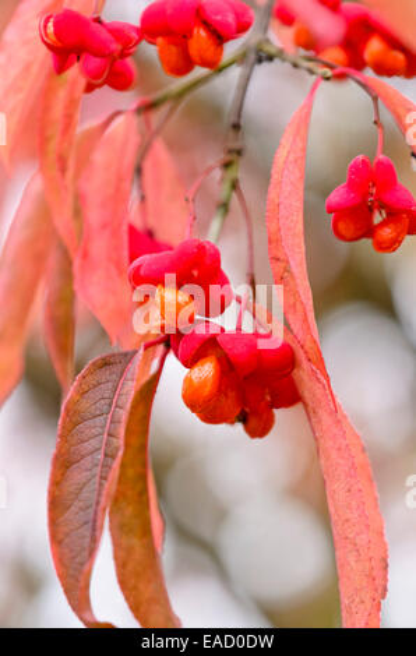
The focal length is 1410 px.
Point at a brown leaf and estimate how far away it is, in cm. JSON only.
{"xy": [88, 469], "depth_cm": 21.5}
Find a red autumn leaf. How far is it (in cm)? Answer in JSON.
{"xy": [321, 399], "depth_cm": 21.3}
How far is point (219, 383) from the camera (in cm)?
22.3
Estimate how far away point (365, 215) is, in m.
0.23
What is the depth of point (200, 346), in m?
0.22
